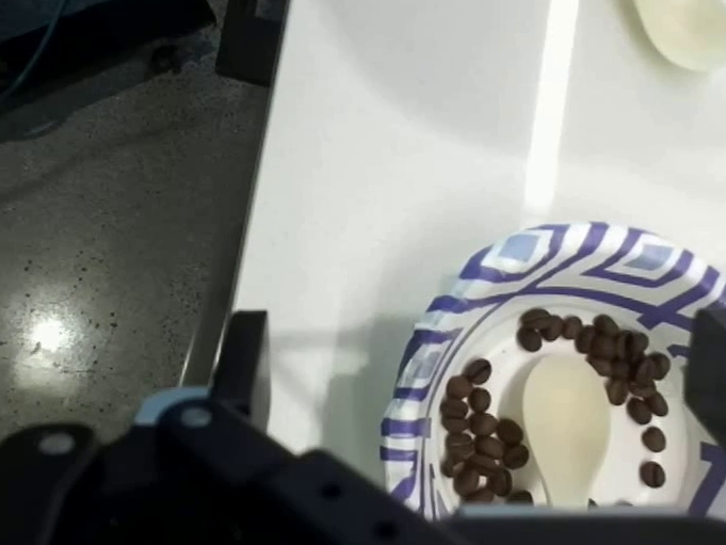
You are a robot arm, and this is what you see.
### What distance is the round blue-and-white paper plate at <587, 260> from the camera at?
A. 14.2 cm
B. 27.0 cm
B

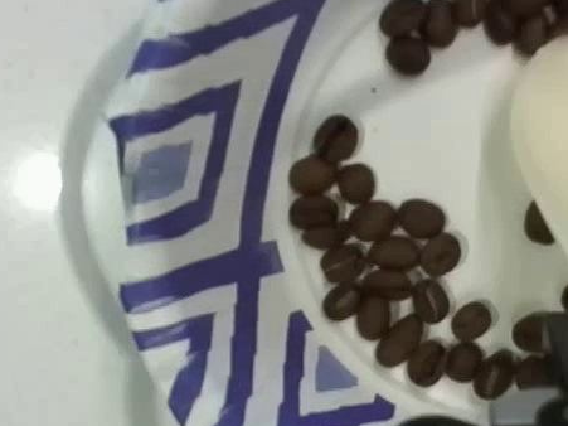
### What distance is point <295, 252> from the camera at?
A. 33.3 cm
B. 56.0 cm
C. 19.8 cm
C

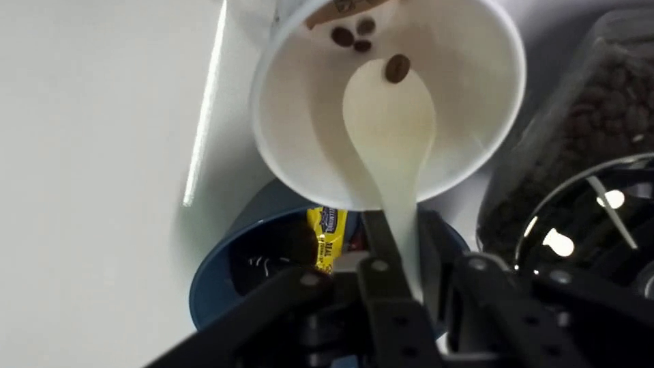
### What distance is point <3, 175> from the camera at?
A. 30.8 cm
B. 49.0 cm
A

